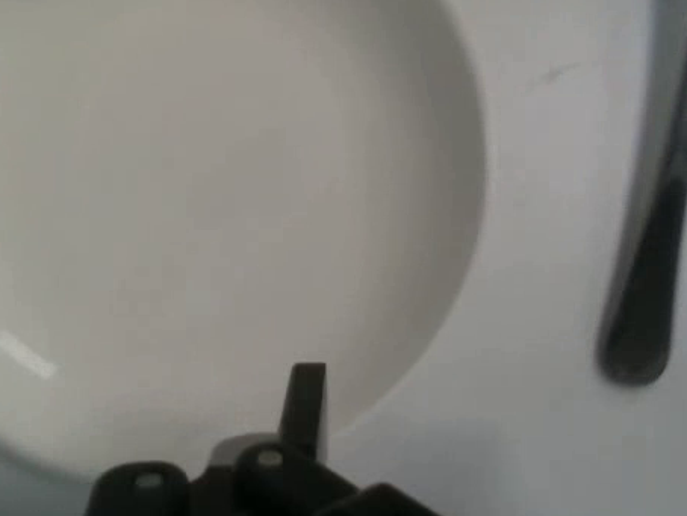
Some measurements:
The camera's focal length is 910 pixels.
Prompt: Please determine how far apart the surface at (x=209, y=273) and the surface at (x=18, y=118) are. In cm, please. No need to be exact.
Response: Best guess: 8 centimetres.

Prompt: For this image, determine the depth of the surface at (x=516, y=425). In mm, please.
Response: Somewhere near 295 millimetres.

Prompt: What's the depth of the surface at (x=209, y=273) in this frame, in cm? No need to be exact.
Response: Looks like 29 centimetres.

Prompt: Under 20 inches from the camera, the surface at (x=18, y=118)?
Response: Yes.

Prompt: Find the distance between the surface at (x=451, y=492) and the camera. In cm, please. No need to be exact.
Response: The surface at (x=451, y=492) sits about 29 centimetres away.

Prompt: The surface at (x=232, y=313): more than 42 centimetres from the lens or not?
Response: No.

